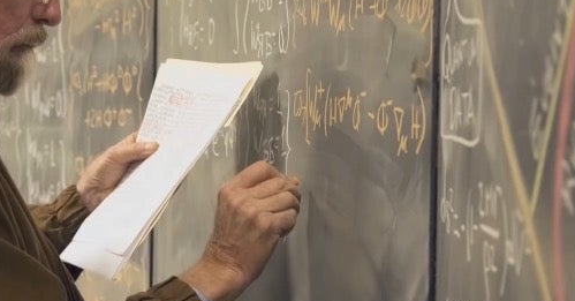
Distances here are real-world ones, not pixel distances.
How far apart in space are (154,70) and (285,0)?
565 mm

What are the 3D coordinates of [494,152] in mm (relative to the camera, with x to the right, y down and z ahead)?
(229, 3, 1411)

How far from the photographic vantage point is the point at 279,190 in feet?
5.69

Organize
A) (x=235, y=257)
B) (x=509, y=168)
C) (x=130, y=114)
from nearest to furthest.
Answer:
(x=509, y=168), (x=235, y=257), (x=130, y=114)

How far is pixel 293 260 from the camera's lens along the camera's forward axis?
196 centimetres

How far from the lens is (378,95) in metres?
1.71

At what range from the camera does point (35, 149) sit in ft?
9.71

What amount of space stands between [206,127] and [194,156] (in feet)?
0.24

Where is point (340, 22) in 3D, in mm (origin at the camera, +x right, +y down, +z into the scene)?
(76, -183, 1808)

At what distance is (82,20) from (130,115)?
349 mm

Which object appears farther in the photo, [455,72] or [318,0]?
[318,0]

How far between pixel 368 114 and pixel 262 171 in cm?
17

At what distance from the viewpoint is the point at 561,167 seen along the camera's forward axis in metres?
1.25

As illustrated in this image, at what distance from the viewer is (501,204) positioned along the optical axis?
1397 millimetres

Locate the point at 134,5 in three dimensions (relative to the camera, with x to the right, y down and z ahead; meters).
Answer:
(-0.31, -0.30, 2.55)

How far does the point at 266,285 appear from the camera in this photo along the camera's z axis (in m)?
2.06

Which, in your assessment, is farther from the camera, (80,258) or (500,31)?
(80,258)

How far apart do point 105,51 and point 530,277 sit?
1.52m

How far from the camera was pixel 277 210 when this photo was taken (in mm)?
1707

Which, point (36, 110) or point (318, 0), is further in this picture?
point (36, 110)

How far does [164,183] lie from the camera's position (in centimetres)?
178

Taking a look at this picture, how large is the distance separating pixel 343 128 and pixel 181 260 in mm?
658

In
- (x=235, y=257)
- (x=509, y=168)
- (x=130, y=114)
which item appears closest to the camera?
(x=509, y=168)
